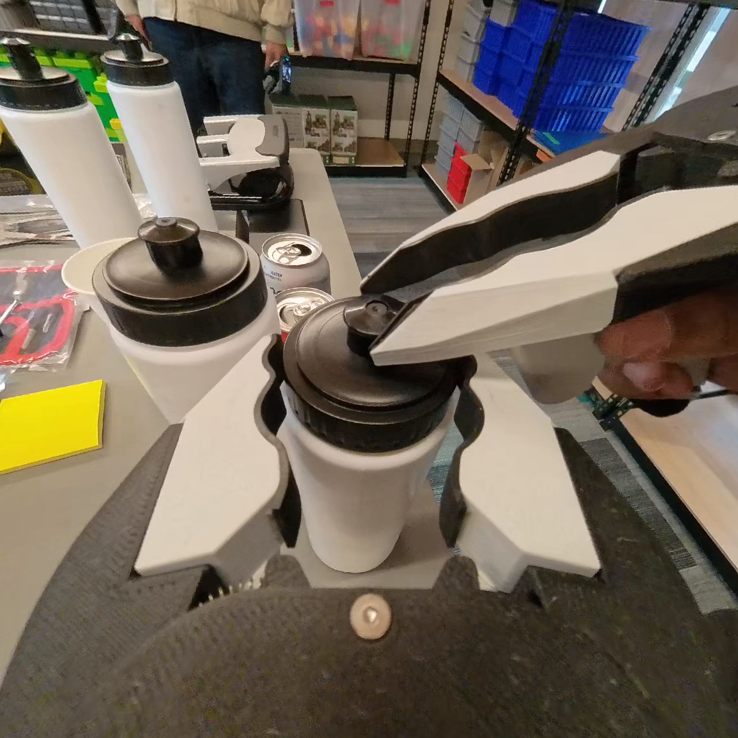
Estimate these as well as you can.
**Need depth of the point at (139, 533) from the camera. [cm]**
6.5

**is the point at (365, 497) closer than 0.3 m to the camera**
Yep.

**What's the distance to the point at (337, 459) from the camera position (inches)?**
4.7

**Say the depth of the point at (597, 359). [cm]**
11.2

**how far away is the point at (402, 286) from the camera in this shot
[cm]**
13.7

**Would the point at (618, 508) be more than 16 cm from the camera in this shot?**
Nope.

